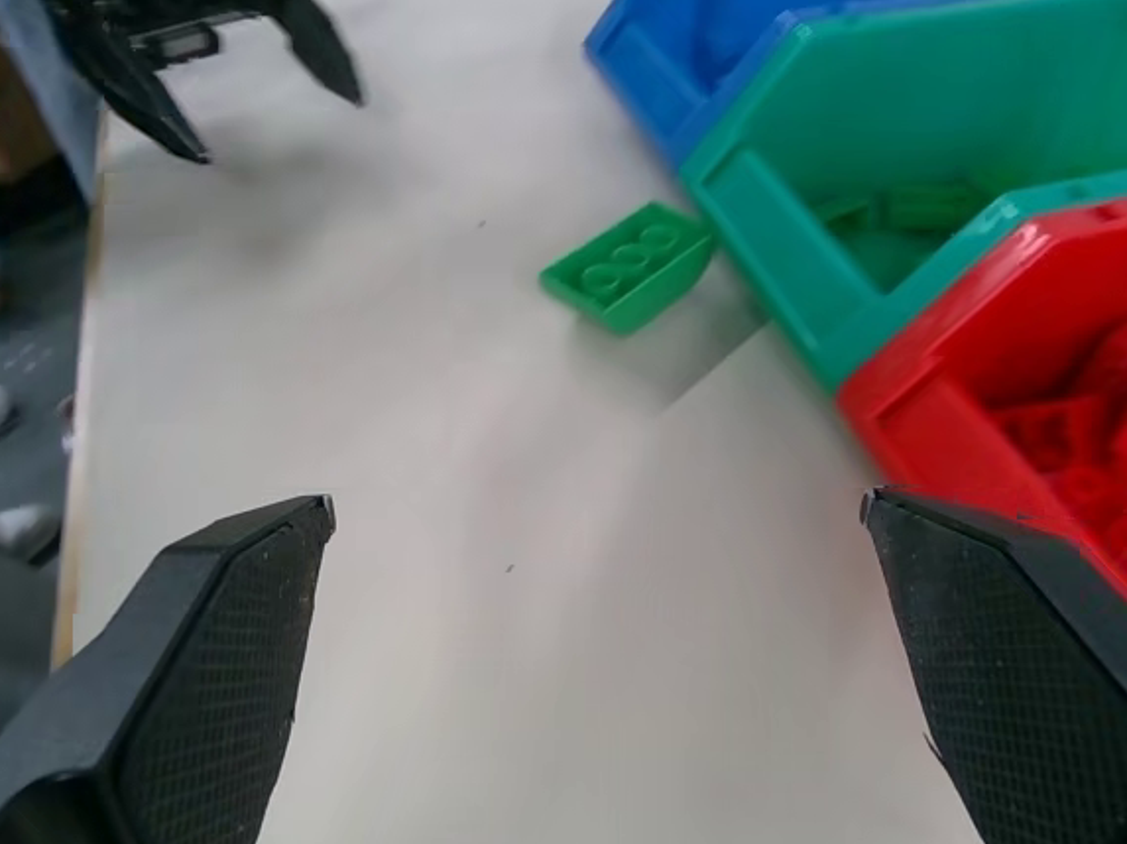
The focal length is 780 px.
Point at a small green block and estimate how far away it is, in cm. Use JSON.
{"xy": [648, 260], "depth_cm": 26.6}
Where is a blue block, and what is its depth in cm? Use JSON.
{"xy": [648, 28], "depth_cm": 35.0}
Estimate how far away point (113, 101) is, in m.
0.295
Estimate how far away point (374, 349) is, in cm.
27.1
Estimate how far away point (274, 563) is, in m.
0.080
